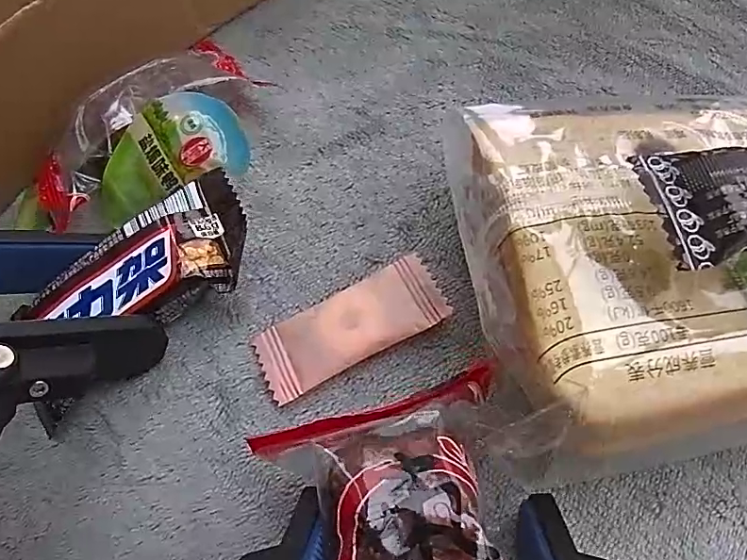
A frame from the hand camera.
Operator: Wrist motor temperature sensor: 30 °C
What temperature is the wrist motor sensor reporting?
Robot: The wrist motor sensor is reporting 30 °C.
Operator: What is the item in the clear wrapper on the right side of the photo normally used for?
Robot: It is normally eaten as food.
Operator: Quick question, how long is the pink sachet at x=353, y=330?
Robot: about 4.9 centimeters
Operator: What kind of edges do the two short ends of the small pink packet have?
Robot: Zigzag, serrated edges
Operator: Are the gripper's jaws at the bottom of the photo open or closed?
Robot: They are open.
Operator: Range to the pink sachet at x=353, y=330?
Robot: about 14.3 centimeters
